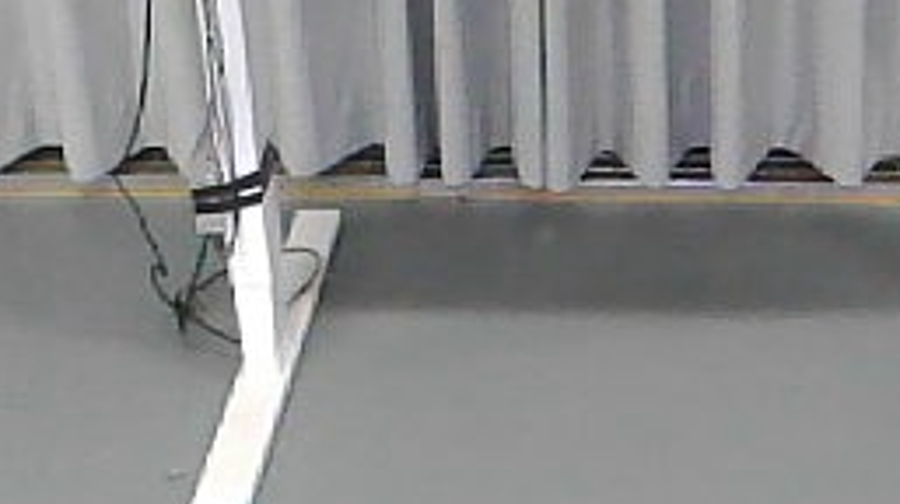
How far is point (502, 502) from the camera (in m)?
1.904
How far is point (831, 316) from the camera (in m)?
2.222
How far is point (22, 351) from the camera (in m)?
2.200
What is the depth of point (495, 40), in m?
2.405
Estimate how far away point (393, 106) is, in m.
2.425
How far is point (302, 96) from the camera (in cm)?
238.9
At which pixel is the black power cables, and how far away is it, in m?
(222, 166), 1.909 m
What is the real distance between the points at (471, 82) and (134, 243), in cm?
51.7
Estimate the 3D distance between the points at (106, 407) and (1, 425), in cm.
12.0
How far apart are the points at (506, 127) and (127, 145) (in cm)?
53.1
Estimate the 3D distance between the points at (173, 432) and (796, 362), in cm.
76.7
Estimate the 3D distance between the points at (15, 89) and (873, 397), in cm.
132.9
